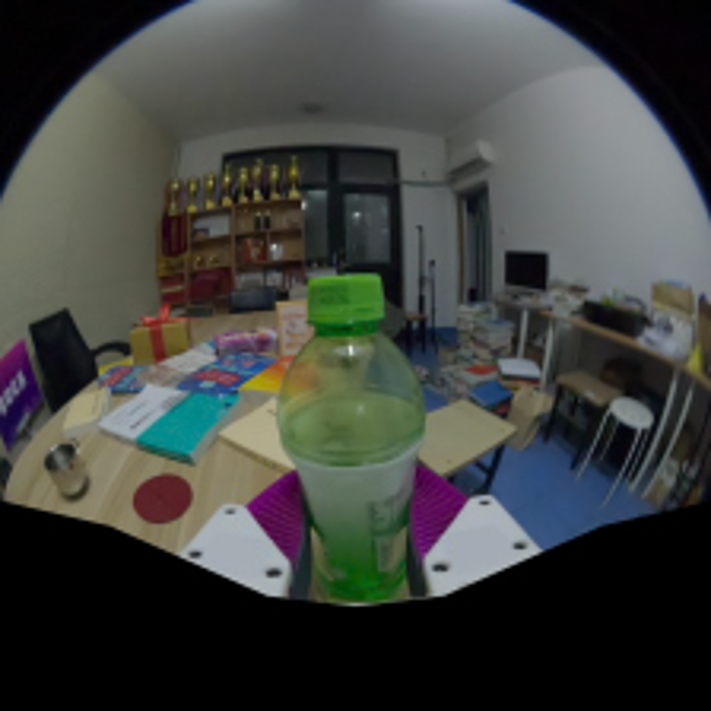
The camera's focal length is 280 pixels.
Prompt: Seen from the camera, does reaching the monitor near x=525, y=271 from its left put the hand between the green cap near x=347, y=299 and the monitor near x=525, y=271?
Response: Yes.

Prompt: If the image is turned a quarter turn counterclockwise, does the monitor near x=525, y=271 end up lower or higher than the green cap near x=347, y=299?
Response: Higher.

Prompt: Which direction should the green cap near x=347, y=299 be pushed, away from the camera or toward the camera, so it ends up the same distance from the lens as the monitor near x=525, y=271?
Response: Away from the camera.

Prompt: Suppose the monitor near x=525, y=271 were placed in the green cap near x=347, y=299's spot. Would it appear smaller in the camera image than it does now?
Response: No.

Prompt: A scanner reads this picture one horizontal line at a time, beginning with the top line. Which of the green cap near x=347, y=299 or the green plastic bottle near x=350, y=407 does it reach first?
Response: The green cap.

